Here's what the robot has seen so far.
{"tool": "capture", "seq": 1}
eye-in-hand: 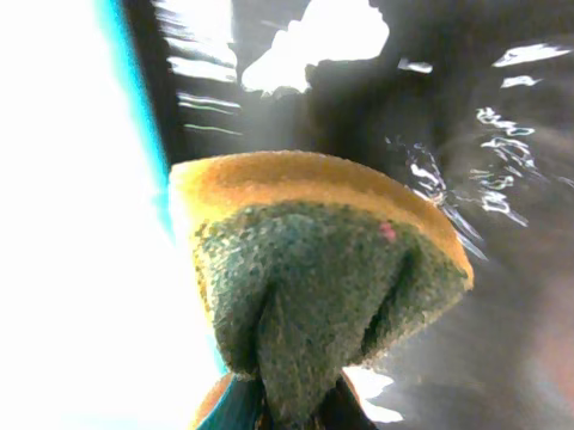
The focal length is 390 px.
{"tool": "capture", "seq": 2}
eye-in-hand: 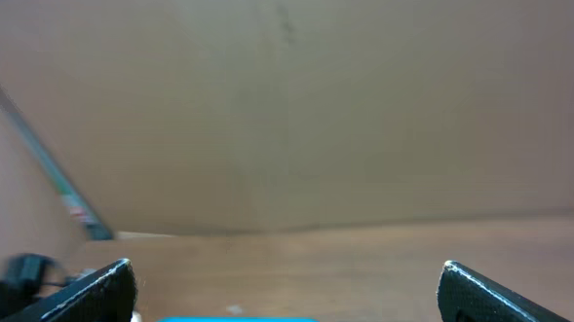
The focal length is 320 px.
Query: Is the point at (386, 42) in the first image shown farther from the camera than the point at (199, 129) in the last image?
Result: no
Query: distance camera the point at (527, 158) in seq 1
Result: 0.118 meters
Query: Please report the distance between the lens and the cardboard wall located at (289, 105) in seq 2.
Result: 0.709 meters
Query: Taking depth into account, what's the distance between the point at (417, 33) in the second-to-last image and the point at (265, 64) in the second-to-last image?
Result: 0.046 meters
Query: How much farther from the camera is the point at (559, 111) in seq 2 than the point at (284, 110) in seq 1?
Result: 0.491 meters
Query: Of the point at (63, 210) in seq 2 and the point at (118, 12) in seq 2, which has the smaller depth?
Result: the point at (118, 12) in seq 2
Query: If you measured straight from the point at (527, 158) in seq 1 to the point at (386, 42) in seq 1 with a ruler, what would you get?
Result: 0.056 meters
